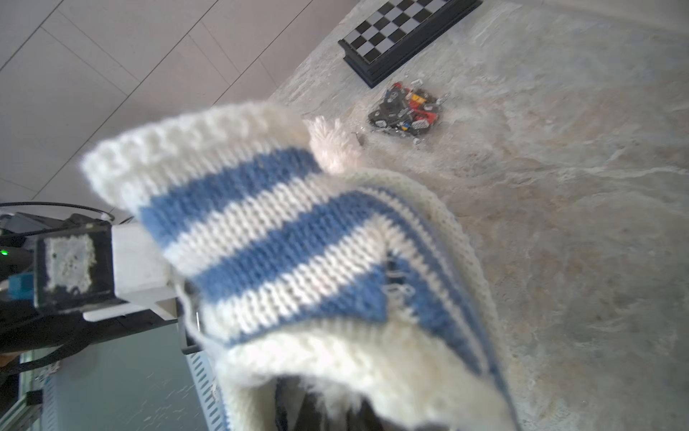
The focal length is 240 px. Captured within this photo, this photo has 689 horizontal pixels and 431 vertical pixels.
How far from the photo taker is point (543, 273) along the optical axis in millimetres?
296

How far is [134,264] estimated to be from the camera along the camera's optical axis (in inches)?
4.04

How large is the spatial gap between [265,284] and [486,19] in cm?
61.6

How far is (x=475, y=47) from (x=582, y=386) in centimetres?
49.3

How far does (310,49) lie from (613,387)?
2.684 ft

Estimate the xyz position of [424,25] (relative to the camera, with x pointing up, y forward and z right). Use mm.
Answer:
(353, 442, 169)

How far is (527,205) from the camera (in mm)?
324

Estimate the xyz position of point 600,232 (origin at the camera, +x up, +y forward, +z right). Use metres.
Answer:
(0.000, 0.289, 0.321)

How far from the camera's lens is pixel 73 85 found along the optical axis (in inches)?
18.02

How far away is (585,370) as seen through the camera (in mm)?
257

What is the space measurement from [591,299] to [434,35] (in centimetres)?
47.6

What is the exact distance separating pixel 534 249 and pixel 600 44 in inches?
12.36

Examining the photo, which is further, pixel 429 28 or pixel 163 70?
pixel 163 70

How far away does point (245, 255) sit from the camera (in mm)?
56

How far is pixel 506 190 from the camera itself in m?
0.339

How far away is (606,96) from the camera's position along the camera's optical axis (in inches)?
13.10

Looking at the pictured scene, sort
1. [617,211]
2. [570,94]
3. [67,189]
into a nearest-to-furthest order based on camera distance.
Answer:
[617,211], [570,94], [67,189]

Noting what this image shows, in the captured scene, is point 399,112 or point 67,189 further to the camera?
point 67,189

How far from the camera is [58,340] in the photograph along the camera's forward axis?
0.157 m

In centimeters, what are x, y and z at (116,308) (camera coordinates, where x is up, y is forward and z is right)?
(-3.1, 10.5, -9.3)

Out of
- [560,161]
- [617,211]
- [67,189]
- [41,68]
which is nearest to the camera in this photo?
[617,211]

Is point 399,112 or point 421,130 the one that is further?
point 399,112

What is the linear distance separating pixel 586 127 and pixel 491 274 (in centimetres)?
23.2
